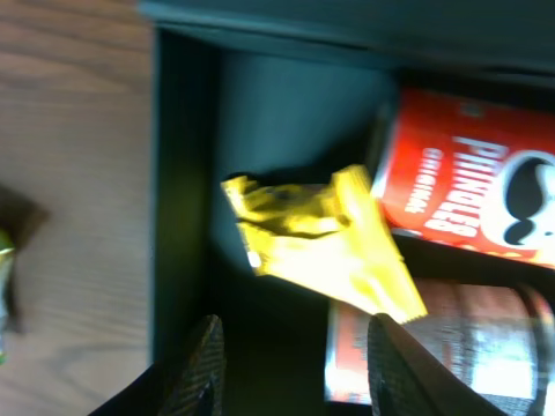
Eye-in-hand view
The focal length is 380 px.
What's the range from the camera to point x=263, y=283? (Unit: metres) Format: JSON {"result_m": 0.245}
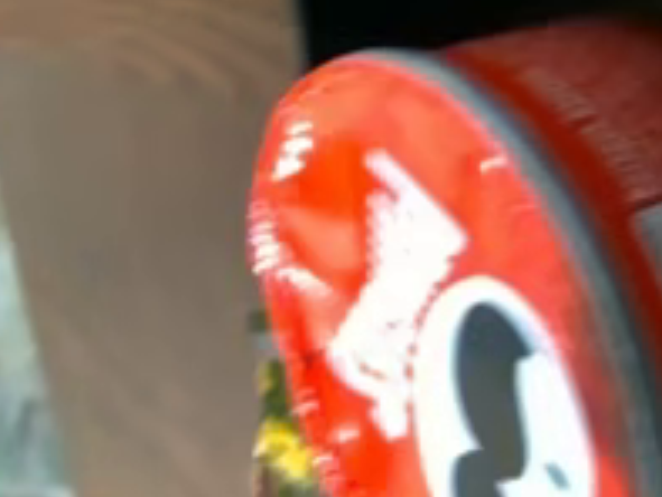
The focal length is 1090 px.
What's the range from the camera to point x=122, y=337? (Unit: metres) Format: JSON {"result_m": 0.642}
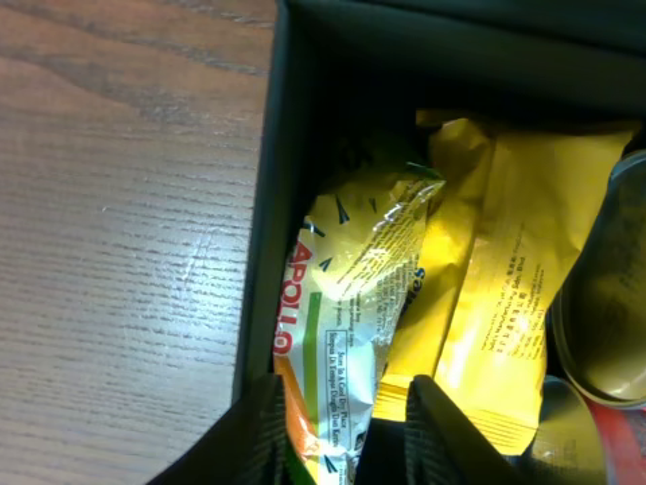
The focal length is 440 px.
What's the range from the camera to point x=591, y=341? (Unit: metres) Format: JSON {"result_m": 0.122}
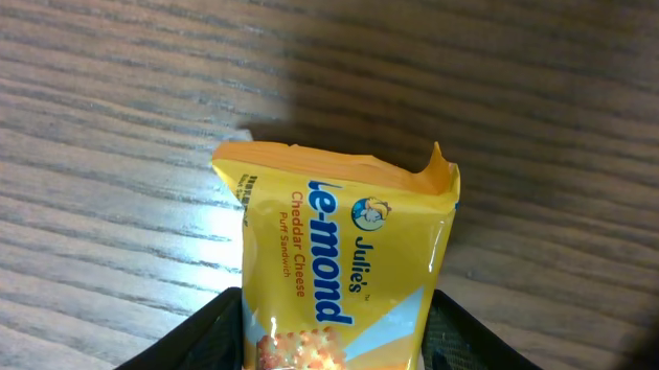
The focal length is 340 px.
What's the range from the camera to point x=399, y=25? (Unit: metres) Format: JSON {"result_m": 0.087}
